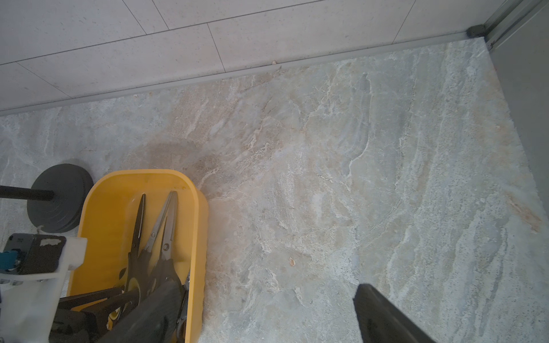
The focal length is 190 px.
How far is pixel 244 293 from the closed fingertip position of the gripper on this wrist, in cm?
21.7

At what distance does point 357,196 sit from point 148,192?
33.8 cm

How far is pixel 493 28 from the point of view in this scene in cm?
32.3

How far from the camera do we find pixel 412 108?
0.309 metres

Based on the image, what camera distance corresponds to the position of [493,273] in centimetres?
25.3

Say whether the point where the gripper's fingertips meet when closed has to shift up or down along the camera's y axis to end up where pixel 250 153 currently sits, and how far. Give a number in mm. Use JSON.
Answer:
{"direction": "up", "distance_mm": 95}

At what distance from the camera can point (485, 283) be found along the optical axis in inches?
9.94

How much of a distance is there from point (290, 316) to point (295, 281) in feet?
0.144

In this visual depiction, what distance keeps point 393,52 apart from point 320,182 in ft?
0.825

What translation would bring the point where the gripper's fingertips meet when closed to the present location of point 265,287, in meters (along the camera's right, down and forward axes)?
(-0.002, 0.093, 0.187)

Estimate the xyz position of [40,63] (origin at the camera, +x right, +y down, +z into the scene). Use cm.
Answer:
(-39.3, -19.4, 33.6)

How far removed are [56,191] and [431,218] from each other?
60.4cm

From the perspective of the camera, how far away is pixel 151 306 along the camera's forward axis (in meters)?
0.076

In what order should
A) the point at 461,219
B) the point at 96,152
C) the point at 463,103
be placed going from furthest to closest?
1. the point at 96,152
2. the point at 463,103
3. the point at 461,219

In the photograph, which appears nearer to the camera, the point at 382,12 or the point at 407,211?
the point at 407,211

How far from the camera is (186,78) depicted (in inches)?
14.95

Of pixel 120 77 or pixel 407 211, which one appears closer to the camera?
pixel 407 211

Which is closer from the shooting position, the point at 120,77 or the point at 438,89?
the point at 438,89

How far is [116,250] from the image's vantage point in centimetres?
31.1

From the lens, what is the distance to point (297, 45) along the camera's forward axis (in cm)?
34.5

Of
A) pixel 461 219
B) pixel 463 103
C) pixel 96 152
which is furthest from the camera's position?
pixel 96 152

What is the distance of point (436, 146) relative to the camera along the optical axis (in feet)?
0.960

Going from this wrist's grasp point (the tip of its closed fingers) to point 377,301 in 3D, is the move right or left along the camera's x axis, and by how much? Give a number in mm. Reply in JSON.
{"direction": "right", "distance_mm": 45}

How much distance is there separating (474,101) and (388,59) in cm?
14.2

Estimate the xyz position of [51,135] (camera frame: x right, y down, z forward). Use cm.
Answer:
(-43.0, -8.7, 38.5)

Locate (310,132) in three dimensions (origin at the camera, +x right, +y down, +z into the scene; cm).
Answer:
(7.4, -7.5, 32.1)

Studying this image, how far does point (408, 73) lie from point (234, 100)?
299 millimetres
